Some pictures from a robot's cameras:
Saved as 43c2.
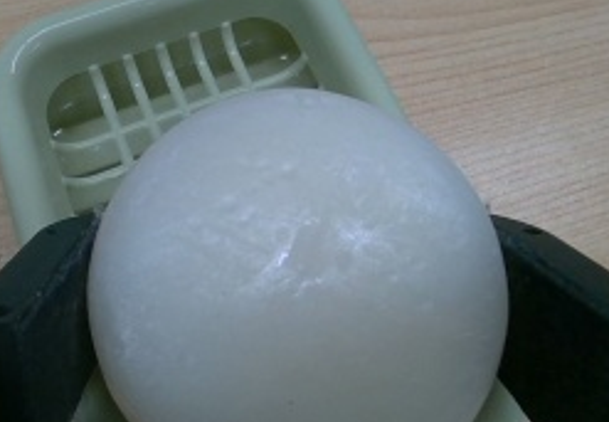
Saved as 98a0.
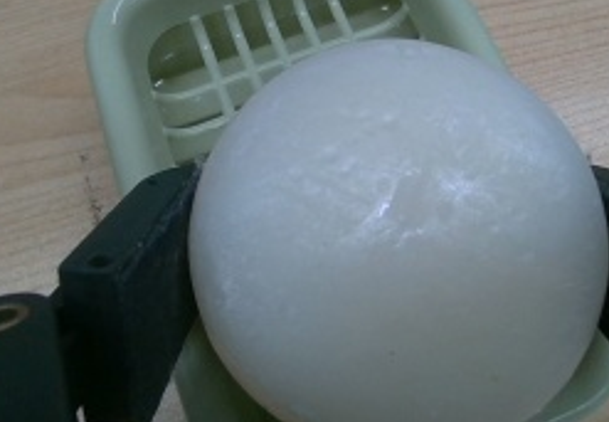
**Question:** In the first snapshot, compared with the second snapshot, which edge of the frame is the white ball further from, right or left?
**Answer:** right

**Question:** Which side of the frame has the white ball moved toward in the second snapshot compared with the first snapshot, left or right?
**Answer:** right

